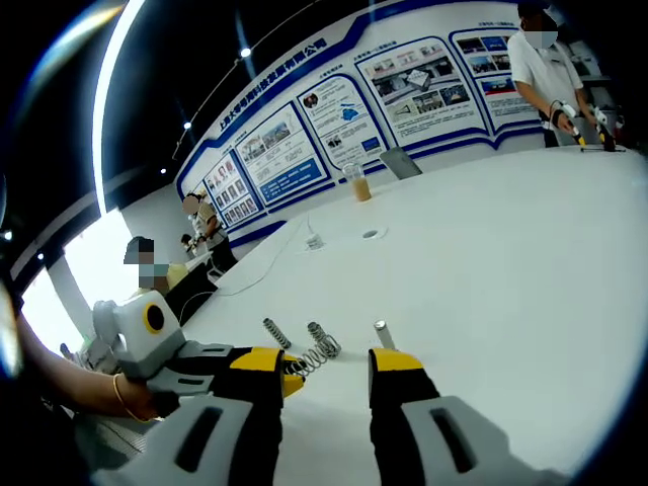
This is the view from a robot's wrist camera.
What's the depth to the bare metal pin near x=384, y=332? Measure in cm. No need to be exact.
19 cm.
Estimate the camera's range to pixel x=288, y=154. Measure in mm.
2423 mm.
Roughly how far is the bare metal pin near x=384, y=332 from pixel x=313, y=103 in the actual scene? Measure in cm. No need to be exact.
243 cm.
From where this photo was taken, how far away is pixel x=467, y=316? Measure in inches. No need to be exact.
8 in.
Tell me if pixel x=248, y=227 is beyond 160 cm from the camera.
Yes.
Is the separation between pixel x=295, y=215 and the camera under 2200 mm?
No.
